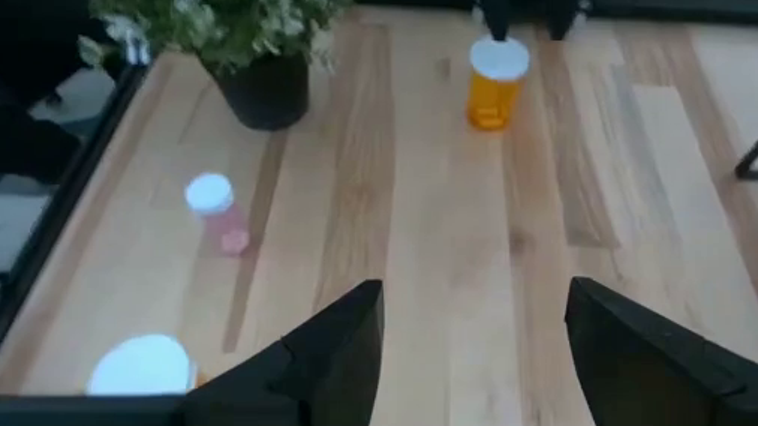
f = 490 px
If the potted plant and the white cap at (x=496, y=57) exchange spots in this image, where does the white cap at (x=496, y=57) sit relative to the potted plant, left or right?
left

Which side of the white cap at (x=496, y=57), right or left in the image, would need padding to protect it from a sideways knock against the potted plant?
left

